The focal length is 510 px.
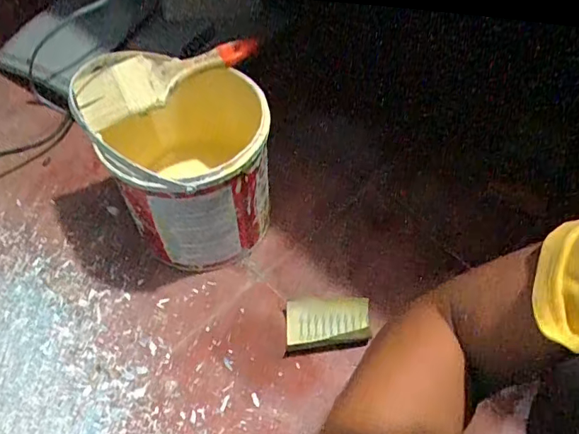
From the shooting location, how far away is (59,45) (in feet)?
2.446

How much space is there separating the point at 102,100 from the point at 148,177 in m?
0.114

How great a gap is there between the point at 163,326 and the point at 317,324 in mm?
181

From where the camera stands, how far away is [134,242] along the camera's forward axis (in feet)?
2.157

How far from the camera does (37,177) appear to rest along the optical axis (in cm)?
73.6

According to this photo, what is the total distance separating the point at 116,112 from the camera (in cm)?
53.6

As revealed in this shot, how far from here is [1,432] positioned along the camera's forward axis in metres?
0.537

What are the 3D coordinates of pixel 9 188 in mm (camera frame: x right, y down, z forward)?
(-395, -40, 721)

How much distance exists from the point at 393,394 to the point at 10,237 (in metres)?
0.587

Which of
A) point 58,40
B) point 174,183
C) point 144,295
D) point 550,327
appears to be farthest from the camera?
point 58,40

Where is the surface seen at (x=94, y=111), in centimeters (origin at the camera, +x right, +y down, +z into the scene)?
(-20.4, -11.0, 53.4)

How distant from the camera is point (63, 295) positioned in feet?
2.057

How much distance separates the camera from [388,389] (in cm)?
27.8

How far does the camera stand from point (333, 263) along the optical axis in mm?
647

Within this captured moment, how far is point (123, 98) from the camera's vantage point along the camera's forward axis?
1.766 ft

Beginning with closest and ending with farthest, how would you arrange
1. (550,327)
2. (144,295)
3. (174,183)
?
(550,327) → (174,183) → (144,295)

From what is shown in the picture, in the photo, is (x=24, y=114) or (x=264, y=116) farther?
(x=24, y=114)

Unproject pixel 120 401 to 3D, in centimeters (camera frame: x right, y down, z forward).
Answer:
(-18.3, 20.0, 55.5)

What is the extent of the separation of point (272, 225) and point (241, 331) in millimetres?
151

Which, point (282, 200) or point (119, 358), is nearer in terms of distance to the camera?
point (119, 358)

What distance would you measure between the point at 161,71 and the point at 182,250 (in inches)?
8.12

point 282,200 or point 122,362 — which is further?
point 282,200

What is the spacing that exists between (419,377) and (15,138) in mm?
713
